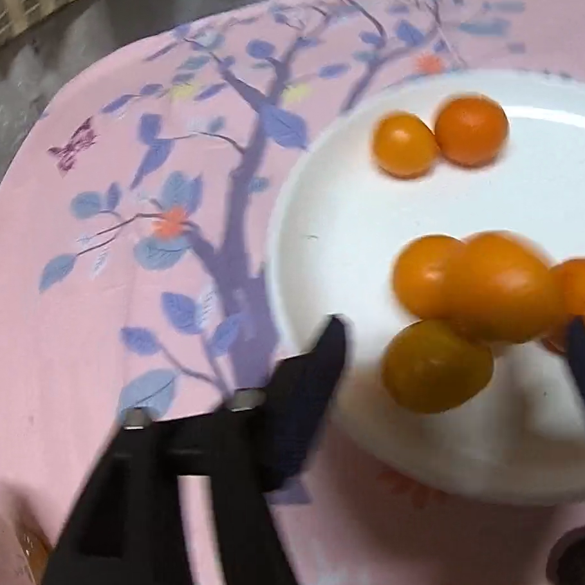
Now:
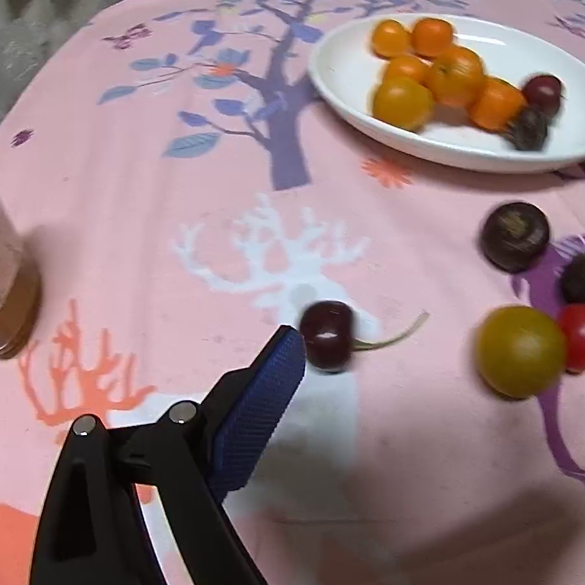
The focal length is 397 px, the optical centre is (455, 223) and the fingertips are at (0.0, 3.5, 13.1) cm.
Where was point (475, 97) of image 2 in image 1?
[553, 323]
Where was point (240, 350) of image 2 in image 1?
out of view
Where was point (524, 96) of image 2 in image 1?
out of view
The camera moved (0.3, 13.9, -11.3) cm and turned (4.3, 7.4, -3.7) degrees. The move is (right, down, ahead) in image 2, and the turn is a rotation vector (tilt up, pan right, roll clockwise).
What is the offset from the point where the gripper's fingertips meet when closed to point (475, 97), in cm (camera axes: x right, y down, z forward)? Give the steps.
In image 1: (553, 323)
Lens distortion: small
Without the rotation = (553, 323) rotated by (-4.3, -7.4, 3.7) degrees = (494, 357)
Shift in y = 357 - 97 = 260 px
Pixels from centre = 357 - 223 = 134 px
Depth = (focal length * move down - pixels from centre * move ahead) / shift = (397 * 13.9 - 134 * (-11.3)) / 260 = (5518.3 - (-1514.2)) / 260 = 7032.5 / 260 = 27.0 cm
Right of the camera: about 1.4 cm
Down from the camera: about -8.9 cm
From the fingertips = (right, down, depth) - fingertips = (1.4, -8.9, 27.0) - (0.0, 3.5, 13.1) = (1.4, -12.4, 13.9) cm
Between the fingers? no
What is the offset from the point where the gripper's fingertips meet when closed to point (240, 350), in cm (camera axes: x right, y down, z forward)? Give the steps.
In image 1: out of view, so can't triangulate
Depth: about 14.8 cm
Right of the camera: about -9.3 cm
Down from the camera: about 5.5 cm
From the fingertips = (right, down, depth) - fingertips = (-9.3, 5.5, 14.8) - (0.0, 3.5, 13.1) = (-9.3, 2.0, 1.7) cm
Between the fingers? no
